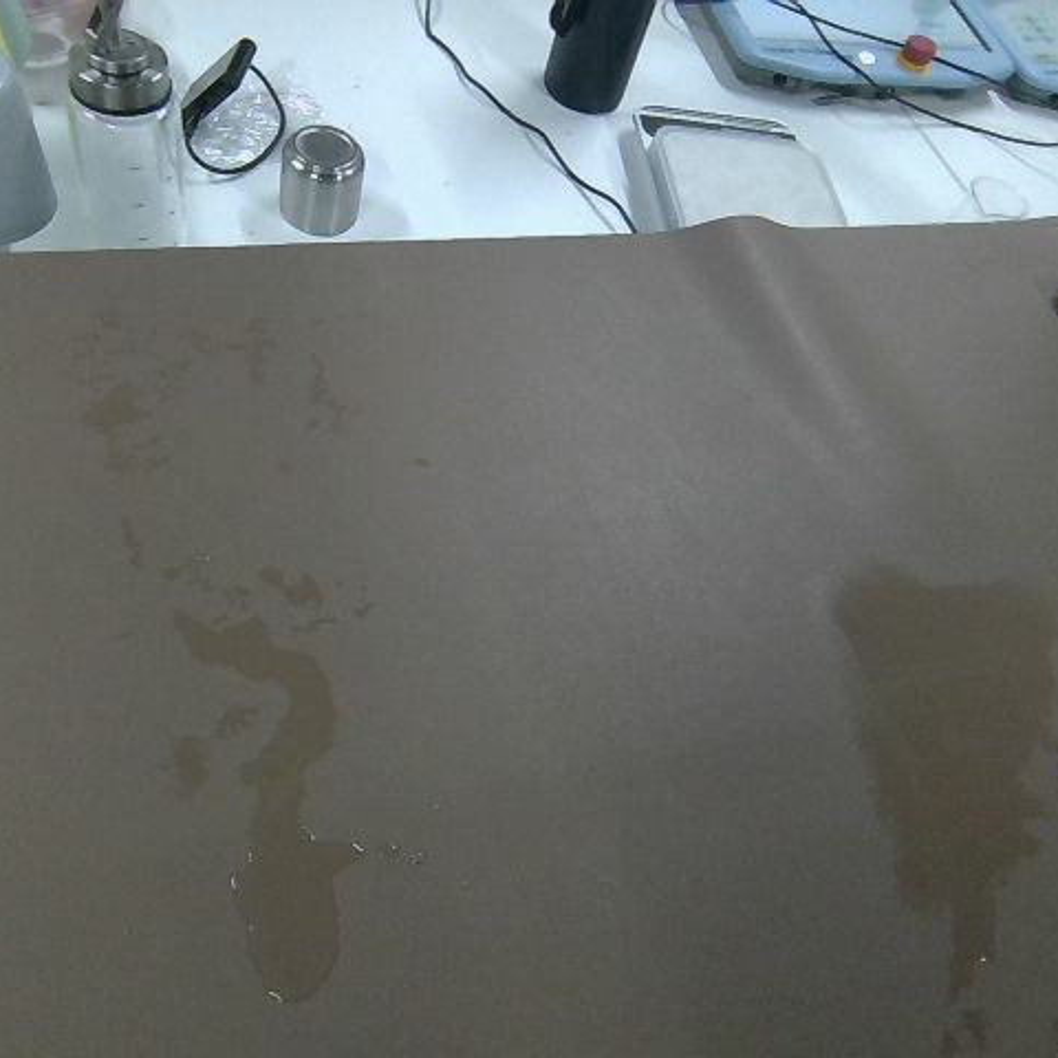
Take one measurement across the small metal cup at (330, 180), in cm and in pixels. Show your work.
Actual span ≈ 5.6 cm
Endpoints: (281, 180), (362, 180)
Span in the image = 362 − 281 = 81 px
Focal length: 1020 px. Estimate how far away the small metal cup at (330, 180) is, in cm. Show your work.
Depth = focal length × actual span ÷ span in the image = 1020 × 5.6 ÷ 81 = 70.5 cm
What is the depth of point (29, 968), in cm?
35.5
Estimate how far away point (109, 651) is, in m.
0.423
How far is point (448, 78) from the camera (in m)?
0.857
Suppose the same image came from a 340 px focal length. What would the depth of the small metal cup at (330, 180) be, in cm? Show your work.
Depth = focal length × actual span ÷ span in the image = 340 × 5.6 ÷ 81 = 23.5 cm
